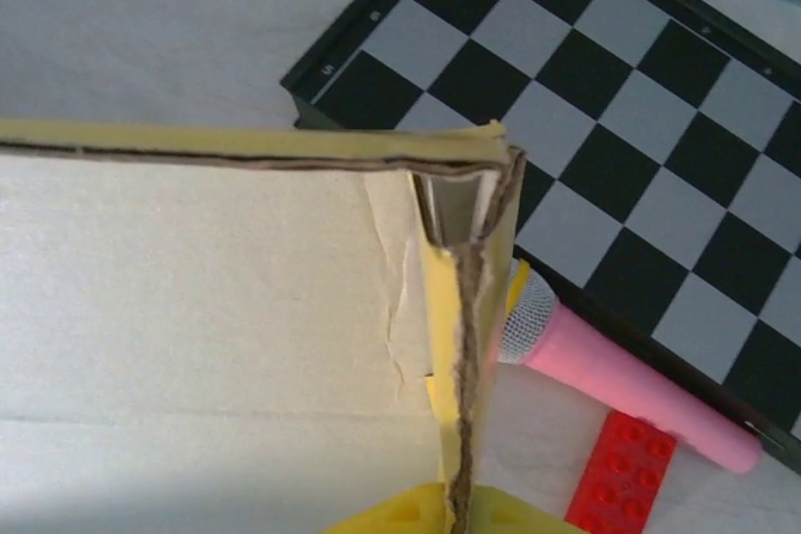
<question>Would turning the camera right reduce the error in centring the black-and-white checkerboard located at (676, 183)?
[A] no
[B] yes</question>
<answer>[B] yes</answer>
<question>If the image is split into two equal columns numbered 0 and 1 from the left, which holds the pink toy microphone located at (633, 380), column 1 or column 0?
[A] column 1
[B] column 0</question>
<answer>[A] column 1</answer>
